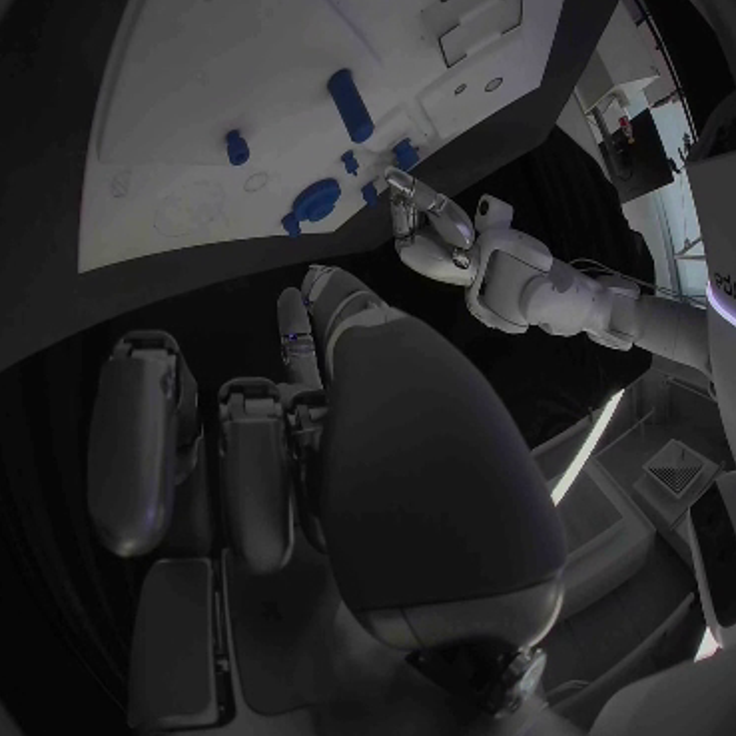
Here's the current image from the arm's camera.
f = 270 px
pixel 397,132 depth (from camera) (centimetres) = 24
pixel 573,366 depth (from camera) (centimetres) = 107
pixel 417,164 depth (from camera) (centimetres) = 37
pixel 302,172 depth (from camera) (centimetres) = 24
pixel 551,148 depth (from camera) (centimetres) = 96
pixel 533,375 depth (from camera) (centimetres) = 110
